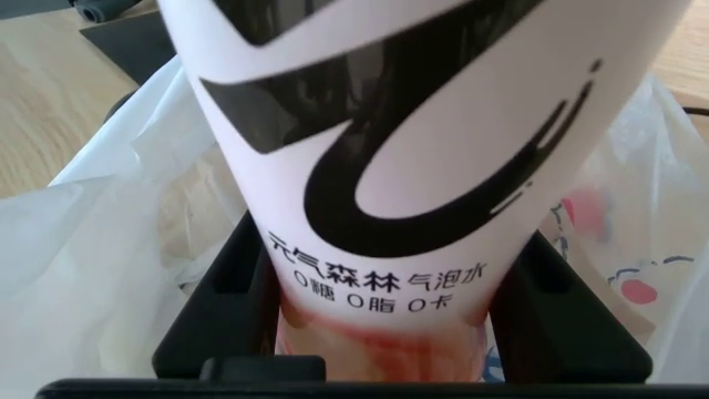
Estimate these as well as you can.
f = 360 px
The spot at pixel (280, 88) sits 4 cm from the camera.
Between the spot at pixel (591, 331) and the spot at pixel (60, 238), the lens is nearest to the spot at pixel (591, 331).
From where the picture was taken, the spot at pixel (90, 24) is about 49 cm away.
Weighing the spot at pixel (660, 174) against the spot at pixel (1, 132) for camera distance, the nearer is the spot at pixel (660, 174).
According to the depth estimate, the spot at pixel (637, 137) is 14 cm from the camera.
